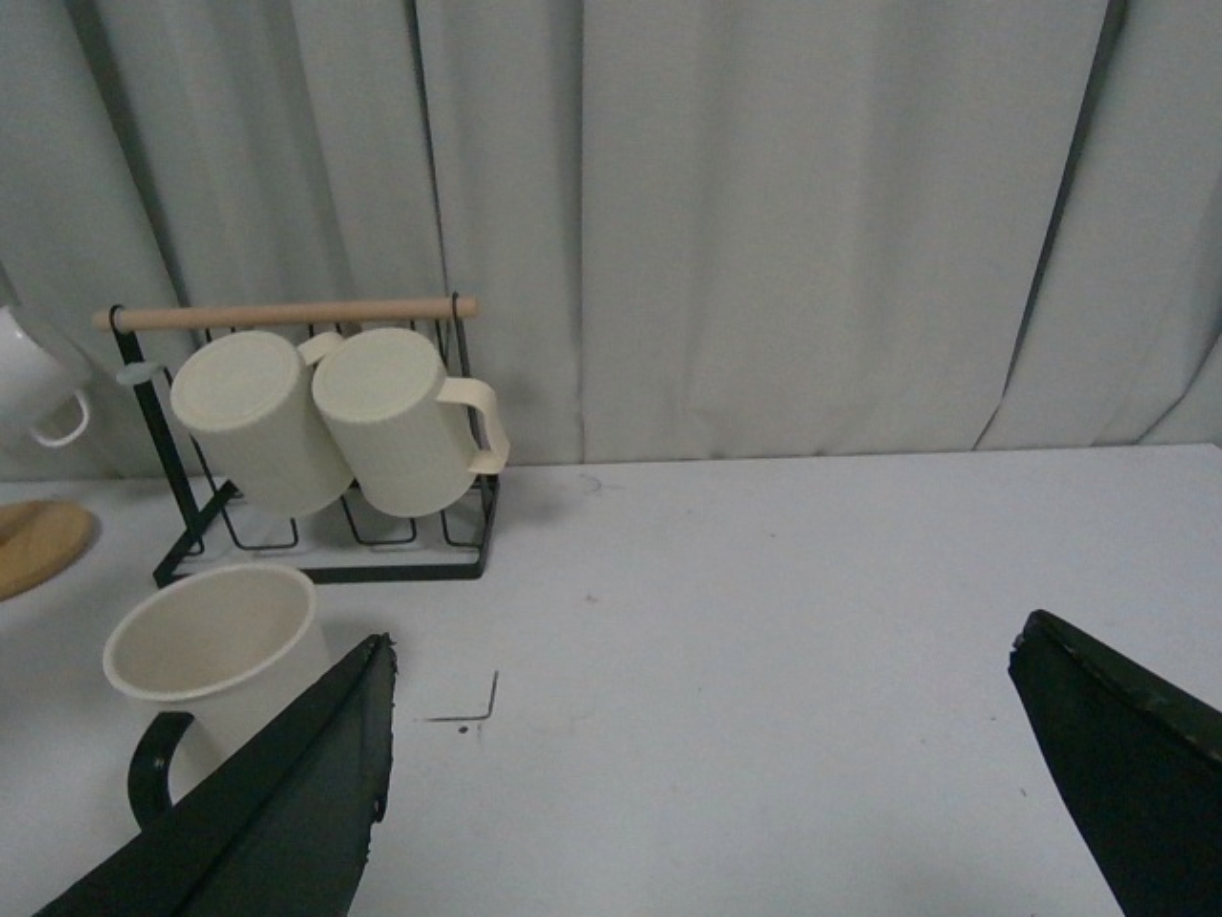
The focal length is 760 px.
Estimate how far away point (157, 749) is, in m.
0.31
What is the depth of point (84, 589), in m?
0.52
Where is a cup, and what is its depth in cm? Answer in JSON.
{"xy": [392, 409], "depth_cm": 42.1}
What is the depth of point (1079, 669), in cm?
8.5
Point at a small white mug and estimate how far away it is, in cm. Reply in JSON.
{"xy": [222, 648], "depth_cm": 39.7}
